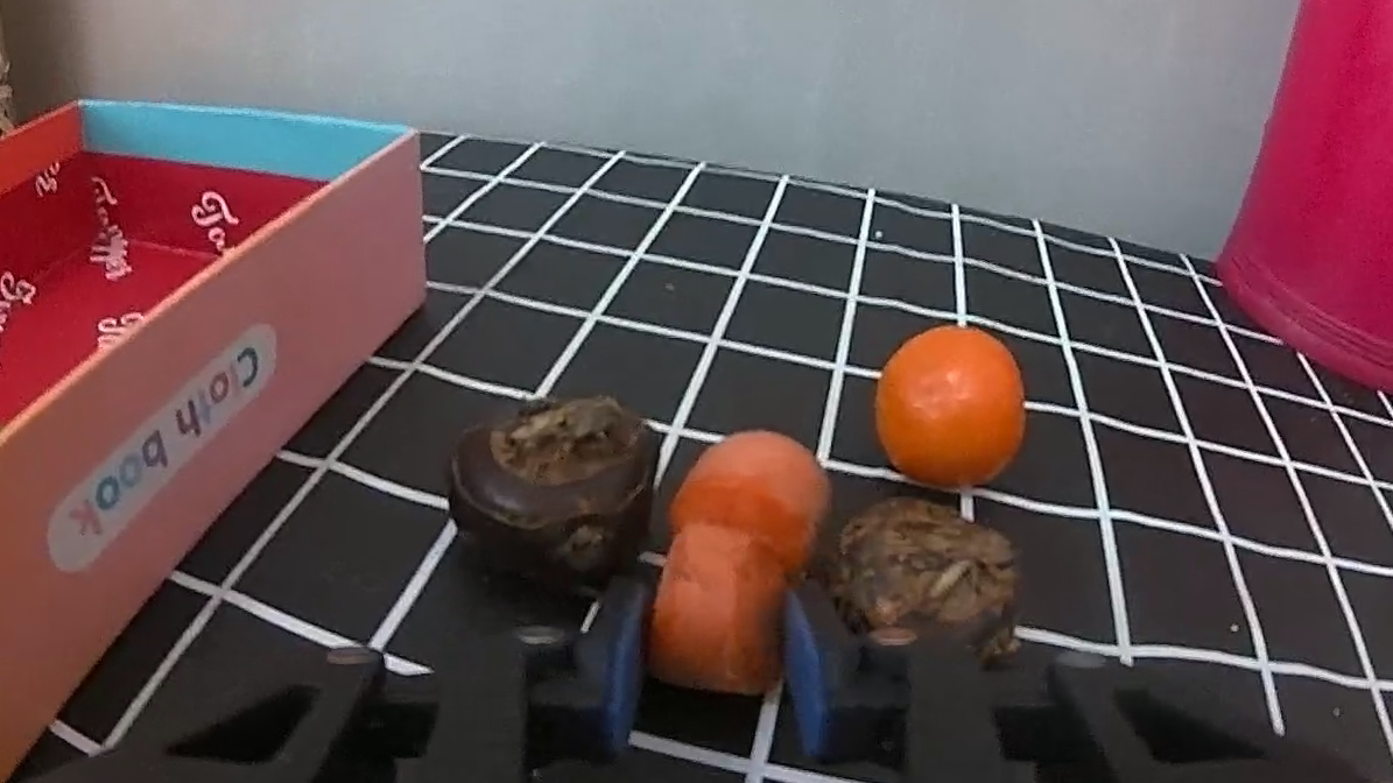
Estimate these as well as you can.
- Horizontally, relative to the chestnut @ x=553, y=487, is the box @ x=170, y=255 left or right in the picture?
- left
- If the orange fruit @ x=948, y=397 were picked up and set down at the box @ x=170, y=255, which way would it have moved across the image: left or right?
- left
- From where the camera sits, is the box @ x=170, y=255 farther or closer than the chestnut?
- farther
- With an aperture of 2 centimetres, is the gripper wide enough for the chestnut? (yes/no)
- no
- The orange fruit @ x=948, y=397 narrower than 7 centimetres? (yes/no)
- yes
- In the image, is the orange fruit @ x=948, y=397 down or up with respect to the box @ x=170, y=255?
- down
